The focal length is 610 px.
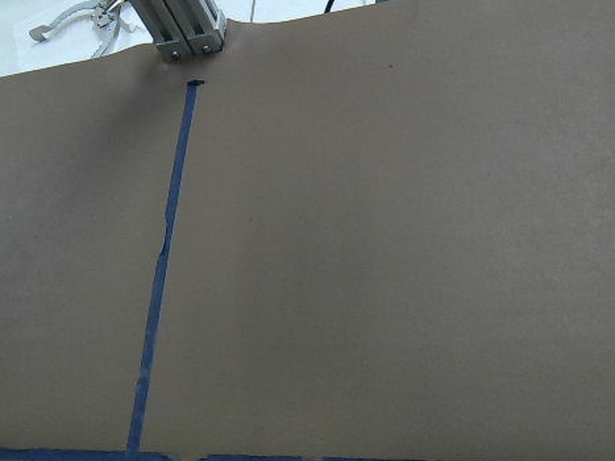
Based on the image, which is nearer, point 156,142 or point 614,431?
point 614,431

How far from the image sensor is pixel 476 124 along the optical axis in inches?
18.61

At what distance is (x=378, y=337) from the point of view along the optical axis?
41.2cm

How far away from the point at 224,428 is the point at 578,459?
0.219 metres

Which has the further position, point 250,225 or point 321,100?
point 321,100

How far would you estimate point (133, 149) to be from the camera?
0.559m

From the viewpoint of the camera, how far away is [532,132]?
45.6 cm

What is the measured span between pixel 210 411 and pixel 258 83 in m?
0.294

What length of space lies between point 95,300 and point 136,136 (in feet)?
0.542

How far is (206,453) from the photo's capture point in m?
0.403

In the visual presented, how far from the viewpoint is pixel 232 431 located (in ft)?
1.334

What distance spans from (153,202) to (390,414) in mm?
272

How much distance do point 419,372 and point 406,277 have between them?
0.068m

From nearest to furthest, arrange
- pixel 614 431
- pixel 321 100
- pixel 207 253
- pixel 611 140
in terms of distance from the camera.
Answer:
1. pixel 614 431
2. pixel 611 140
3. pixel 207 253
4. pixel 321 100

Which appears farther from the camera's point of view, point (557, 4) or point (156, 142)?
point (156, 142)

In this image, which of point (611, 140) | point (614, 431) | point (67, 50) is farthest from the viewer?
point (67, 50)

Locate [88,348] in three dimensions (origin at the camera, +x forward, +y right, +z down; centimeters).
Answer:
(46.9, -17.3, 9.3)

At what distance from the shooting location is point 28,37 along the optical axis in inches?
34.25

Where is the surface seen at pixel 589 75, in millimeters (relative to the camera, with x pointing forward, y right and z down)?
(467, 208, -114)

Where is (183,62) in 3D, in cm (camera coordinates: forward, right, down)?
(59.4, -12.0, -16.3)

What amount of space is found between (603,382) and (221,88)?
1.284ft

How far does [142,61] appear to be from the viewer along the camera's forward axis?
2.010ft

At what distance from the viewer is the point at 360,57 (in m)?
0.536
